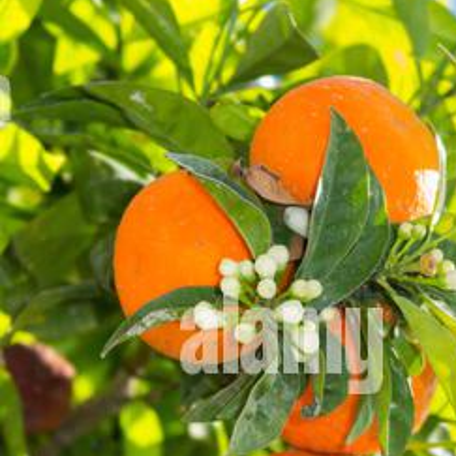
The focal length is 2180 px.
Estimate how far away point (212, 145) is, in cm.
82.2
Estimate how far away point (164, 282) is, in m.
0.72
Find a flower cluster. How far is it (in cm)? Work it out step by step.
Pixel: (269, 295)
Edge pixels: (197, 303), (333, 318)
Size in the image = √((333 − 197)² + (318 − 303)²) = 137 px
Actual size ≈ 4.4 cm
Distance from the camera = focal length × actual size ÷ size in the image = 2180 × 4.4 ÷ 137 = 70.0 cm
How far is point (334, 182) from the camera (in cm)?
71.0
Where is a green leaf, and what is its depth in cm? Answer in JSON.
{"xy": [447, 368], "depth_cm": 72.1}
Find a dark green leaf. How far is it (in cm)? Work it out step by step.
Pixel: (336, 203)
Edge pixels: (323, 282), (349, 128)
Size in the image = √((349 − 323)² + (282 − 128)²) = 156 px
Actual size ≈ 5.1 cm
Distance from the camera = focal length × actual size ÷ size in the image = 2180 × 5.1 ÷ 156 = 71.3 cm
